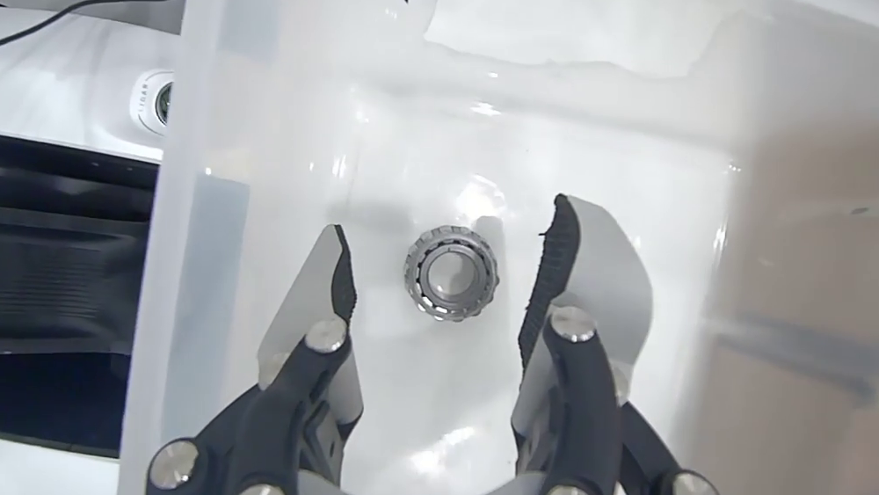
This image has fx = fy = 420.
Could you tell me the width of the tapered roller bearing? 1.4 in
